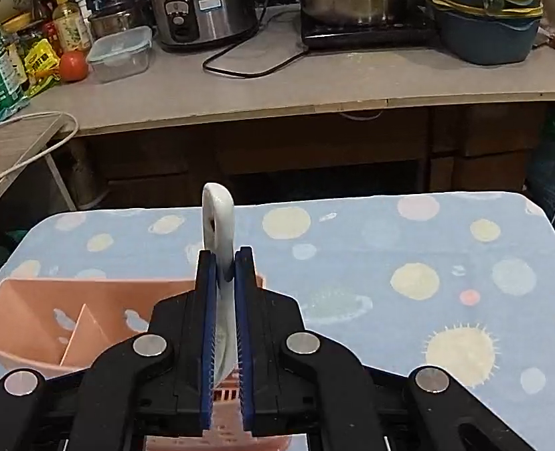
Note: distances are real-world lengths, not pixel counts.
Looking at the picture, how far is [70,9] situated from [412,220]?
3.310 feet

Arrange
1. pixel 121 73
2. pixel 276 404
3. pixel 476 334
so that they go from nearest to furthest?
pixel 276 404 < pixel 476 334 < pixel 121 73

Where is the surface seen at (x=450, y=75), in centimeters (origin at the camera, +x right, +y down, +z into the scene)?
(31.1, -24.9, 64.8)

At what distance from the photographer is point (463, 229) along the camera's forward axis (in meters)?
0.42

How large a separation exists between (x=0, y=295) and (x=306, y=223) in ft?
1.06

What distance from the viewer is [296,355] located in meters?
0.07

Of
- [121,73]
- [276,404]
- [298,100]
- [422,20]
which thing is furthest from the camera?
[121,73]

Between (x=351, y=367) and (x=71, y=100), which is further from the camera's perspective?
(x=71, y=100)

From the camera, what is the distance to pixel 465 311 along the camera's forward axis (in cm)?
34.9

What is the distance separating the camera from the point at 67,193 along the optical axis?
0.76 meters

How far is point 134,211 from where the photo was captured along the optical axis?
528 mm

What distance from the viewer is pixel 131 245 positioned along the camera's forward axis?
0.48 metres

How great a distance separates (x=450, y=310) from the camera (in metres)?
0.35

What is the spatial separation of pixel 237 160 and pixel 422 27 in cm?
46.3

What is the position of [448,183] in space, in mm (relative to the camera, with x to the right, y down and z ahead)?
(381, -83, 867)

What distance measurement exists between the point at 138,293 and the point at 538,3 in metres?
0.78

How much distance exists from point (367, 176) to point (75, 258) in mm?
633

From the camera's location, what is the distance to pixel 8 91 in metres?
0.73

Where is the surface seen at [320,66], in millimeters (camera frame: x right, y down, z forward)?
(84, -289, 724)

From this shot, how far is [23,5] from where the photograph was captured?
0.95 m

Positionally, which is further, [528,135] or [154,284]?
[528,135]

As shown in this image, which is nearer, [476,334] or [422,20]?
[476,334]

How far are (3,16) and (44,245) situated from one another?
843 millimetres
